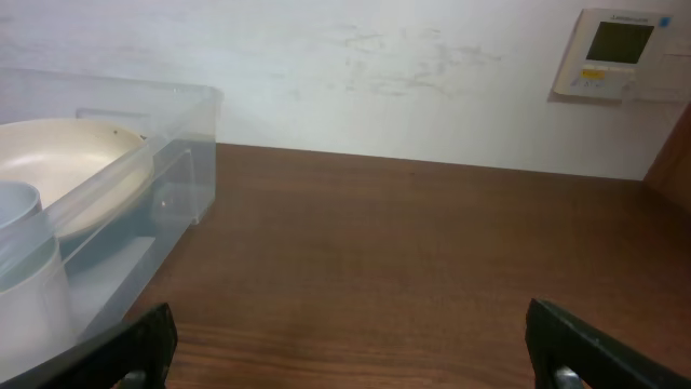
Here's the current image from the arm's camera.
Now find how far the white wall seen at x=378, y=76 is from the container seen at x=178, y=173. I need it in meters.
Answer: From the container seen at x=178, y=173 to the white wall seen at x=378, y=76 it is 0.348 m.
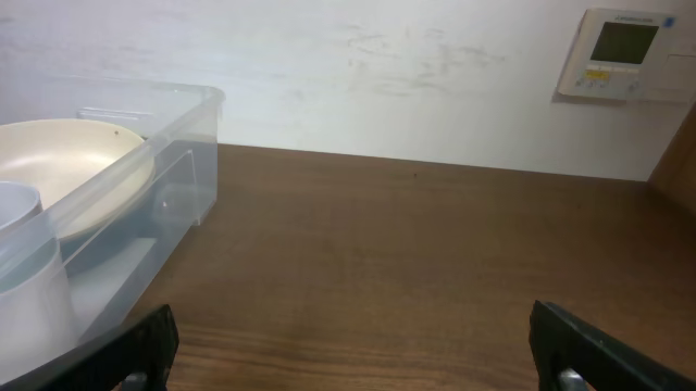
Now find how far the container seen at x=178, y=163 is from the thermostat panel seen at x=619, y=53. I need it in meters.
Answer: From the thermostat panel seen at x=619, y=53 to the container seen at x=178, y=163 it is 0.614 m.
